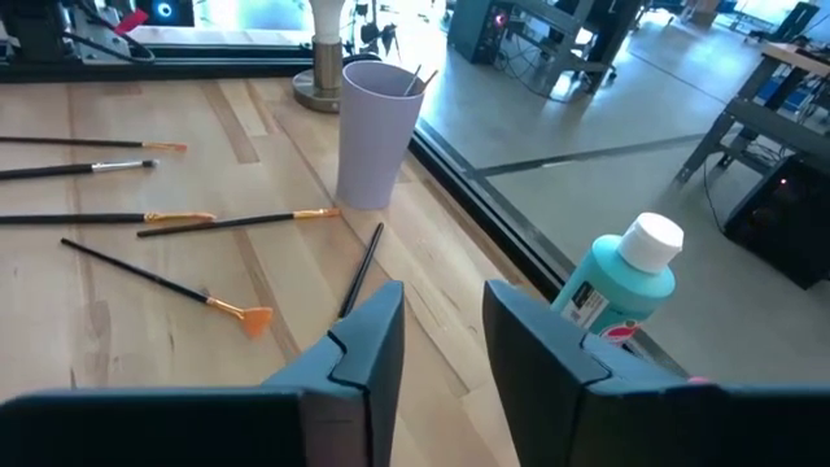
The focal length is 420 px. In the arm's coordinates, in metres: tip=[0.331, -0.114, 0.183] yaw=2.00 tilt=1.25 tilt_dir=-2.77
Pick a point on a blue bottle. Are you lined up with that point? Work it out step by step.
Blue bottle: pixel (617, 287)
Going straight down, the gripper lands: below the picture
Gap right in the picture ≈ 0.117 m
Gap up in the picture ≈ 0.088 m
Picture right, in the arm's axes = (cos(yaw), sin(yaw)) = (cos(2.00), sin(2.00)) = (-0.416, 0.909)
Picture up, in the arm's axes = (-sin(yaw), cos(yaw)) = (-0.909, -0.416)
Move = gap right × picture right + gap up × picture up = 0.117 × (-0.416, 0.909) + 0.088 × (-0.909, -0.416) = (-0.129, 0.070) m
Target = tip + move = (0.331, -0.114) + (-0.129, 0.070) = (0.202, -0.044) m
Length of the move = √((-0.129)² + 0.070²) = 0.147 m
Lined up (within 0.02 m)? 0.147 ≥ 0.02, so no
